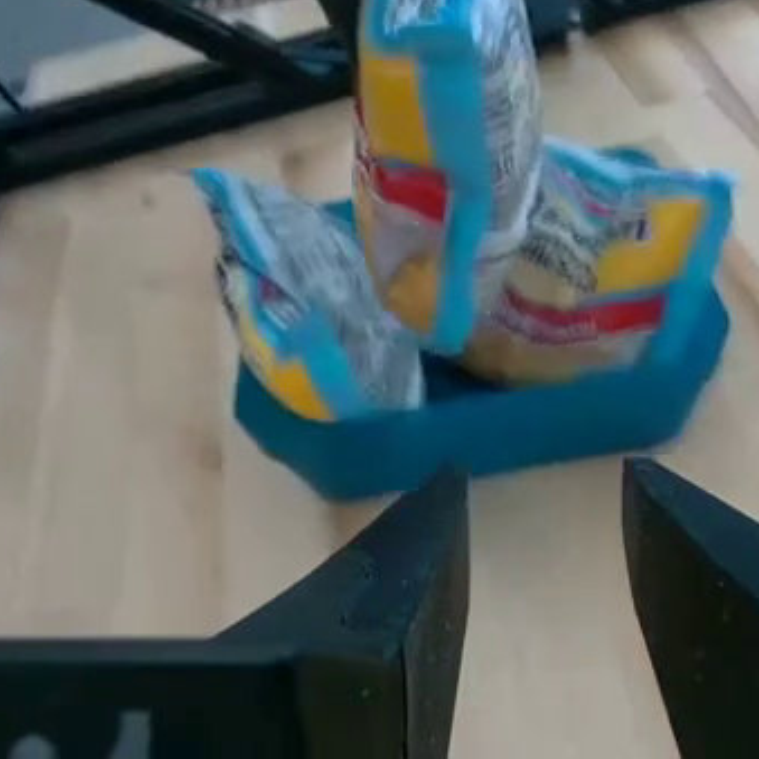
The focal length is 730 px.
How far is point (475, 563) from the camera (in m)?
0.290
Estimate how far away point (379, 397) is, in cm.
26.7
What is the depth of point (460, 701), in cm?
25.8
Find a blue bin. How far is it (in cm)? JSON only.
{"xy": [486, 430], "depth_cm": 28.5}
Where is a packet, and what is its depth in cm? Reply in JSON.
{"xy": [328, 348], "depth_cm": 25.5}
